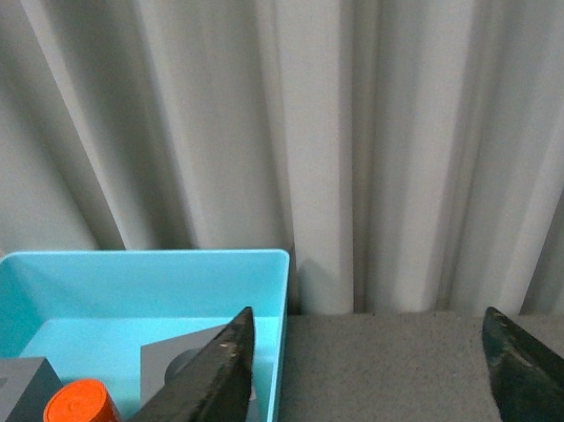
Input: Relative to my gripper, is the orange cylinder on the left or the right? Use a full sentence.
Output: To line up with the orange cylinder, the gripper must shift left.
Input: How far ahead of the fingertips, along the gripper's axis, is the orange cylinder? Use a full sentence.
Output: Along the tool axis, the orange cylinder sits beyond the tool tip by 0.128 meters.
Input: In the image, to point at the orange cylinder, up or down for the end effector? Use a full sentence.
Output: Pointing the TCP at the orange cylinder means moving it in the image down.
